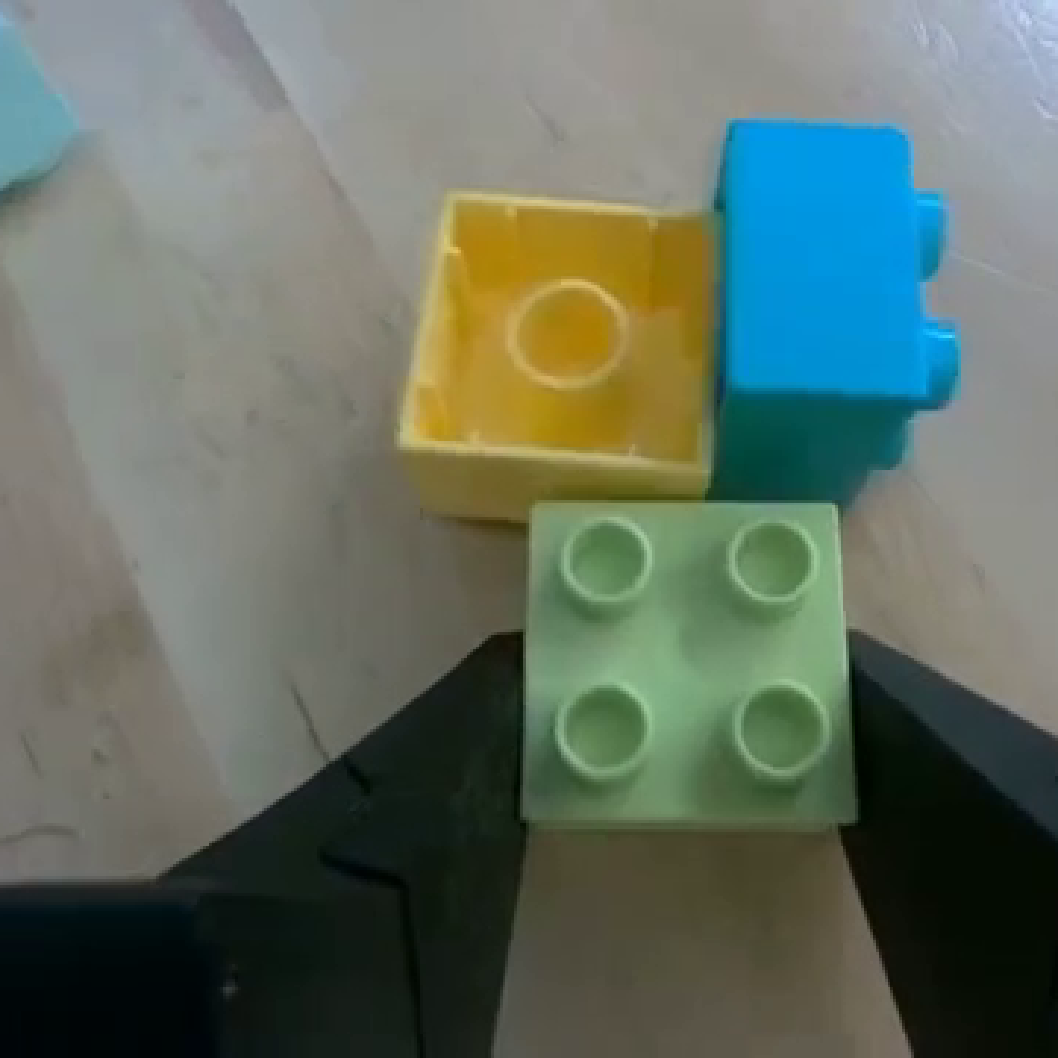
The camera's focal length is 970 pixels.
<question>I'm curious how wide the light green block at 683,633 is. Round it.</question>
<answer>Maybe 3 cm.</answer>
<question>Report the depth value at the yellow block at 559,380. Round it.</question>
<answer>The camera is 10 cm from the yellow block at 559,380.</answer>
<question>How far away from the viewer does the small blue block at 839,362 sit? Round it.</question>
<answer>Somewhere near 9 cm.</answer>
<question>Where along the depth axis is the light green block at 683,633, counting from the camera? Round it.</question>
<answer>Its depth is about 9 cm.</answer>
